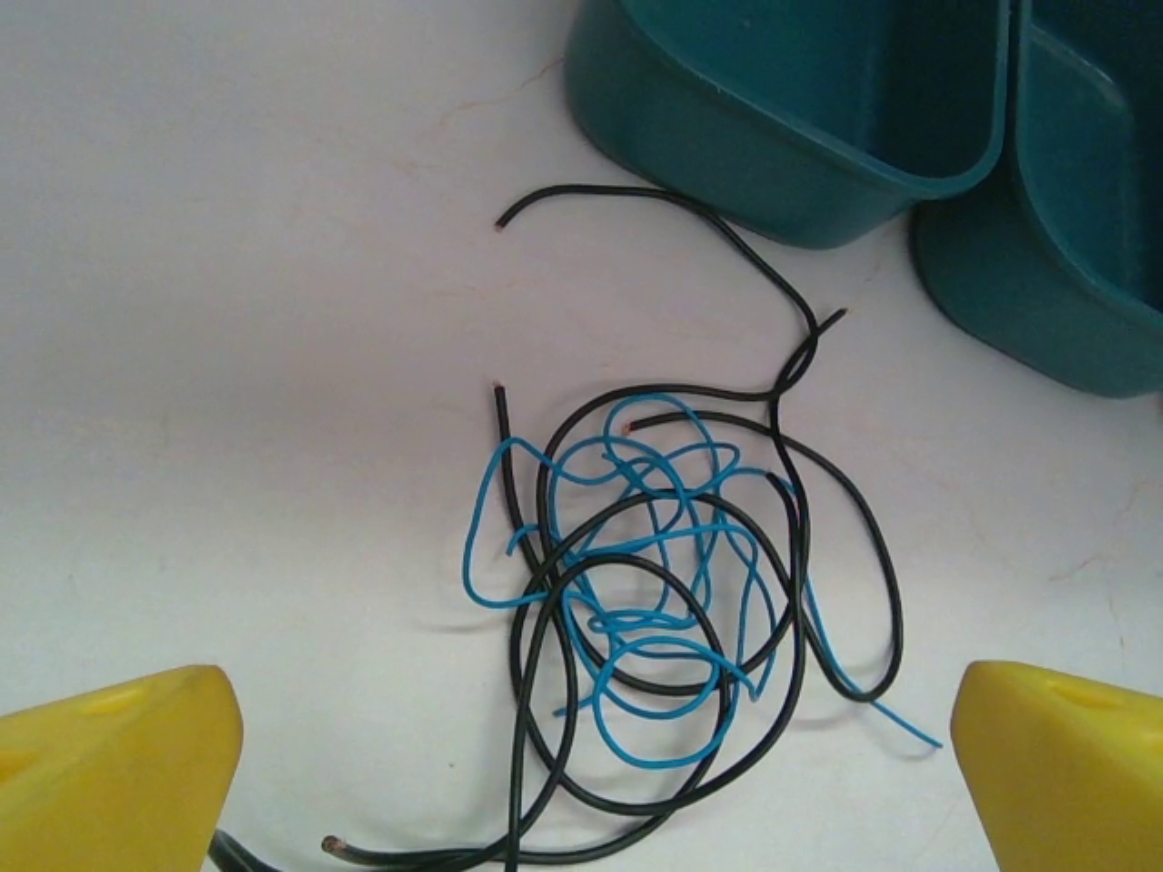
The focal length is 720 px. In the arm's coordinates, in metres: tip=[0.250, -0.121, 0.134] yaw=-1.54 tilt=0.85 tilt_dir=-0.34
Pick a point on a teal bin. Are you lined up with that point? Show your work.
Teal bin: at (687, 113)
Spot straight below the gripper: (431, 691)
Error right in the picture: about 0.063 m
Error up in the picture: about 0.175 m
Picture right, in the arm's axes = (cos(yaw), sin(yaw)) = (cos(-1.54), sin(-1.54)) = (0.031, -1.000)
Picture up, in the arm's axes = (-sin(yaw), cos(yaw)) = (1.000, 0.031)
Move = error right * picture right + error up * picture up = 0.063 * (0.031, -1.000) + 0.175 * (1.000, 0.031) = (0.177, -0.058) m
New position = tip + move = (0.250, -0.121) + (0.177, -0.058) = (0.427, -0.179) m
Length of the move = sqrt(0.177^2 + (-0.058)^2) = 0.186 m
Lined up (within 0.02 m)? 0.186 >= 0.02, so no
